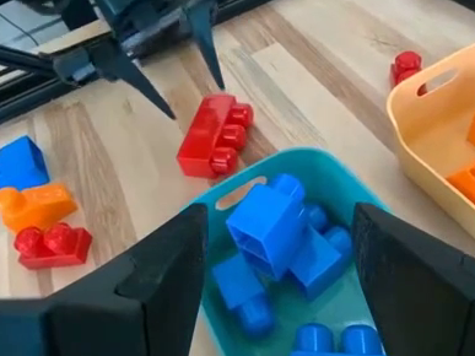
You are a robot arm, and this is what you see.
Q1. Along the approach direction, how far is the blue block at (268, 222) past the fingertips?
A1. About 13.5 cm, forward only.

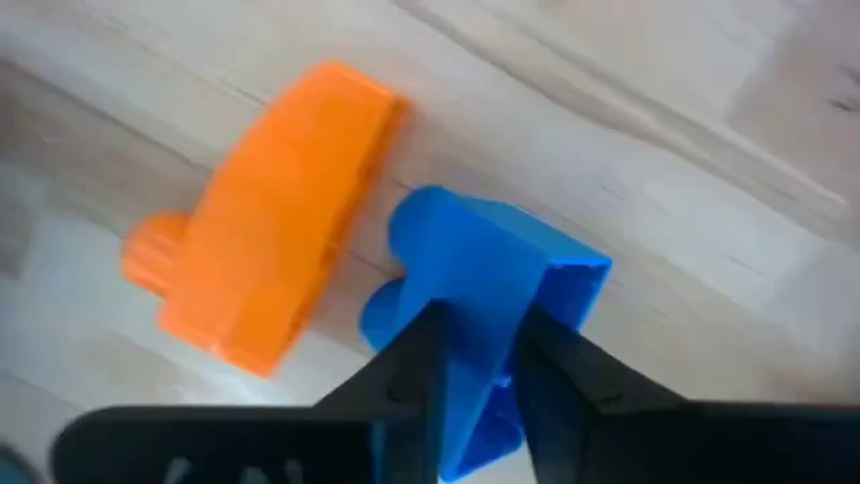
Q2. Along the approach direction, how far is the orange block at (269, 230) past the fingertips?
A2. About 1.3 cm, forward only.

